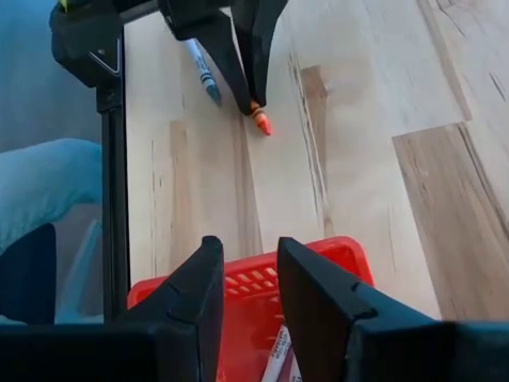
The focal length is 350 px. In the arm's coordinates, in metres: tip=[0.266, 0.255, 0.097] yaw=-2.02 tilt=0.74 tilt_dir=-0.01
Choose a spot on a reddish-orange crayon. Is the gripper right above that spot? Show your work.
Reddish-orange crayon: pixel (259, 116)
Spot straight below the gripper: (306, 272)
Offset right in the image ~ -0.024 m
Offset up in the image ~ 0.103 m
Image right, in the arm's axes = (cos(yaw), sin(yaw)) = (cos(-2.02), sin(-2.02)) = (-0.434, -0.901)
Image up, in the arm's axes = (-sin(yaw), cos(yaw)) = (0.901, -0.434)
Move = offset right * image right + offset up * image up = -0.024 * (-0.434, -0.901) + 0.103 * (0.901, -0.434) = (0.103, -0.023) m
Target = tip + move = (0.266, 0.255) + (0.103, -0.023) = (0.369, 0.232) m
Distance to move = sqrt(0.103**2 + (-0.023)**2) = 0.106 m
Lined up (within 0.02 m)? 0.106 >= 0.02, so no
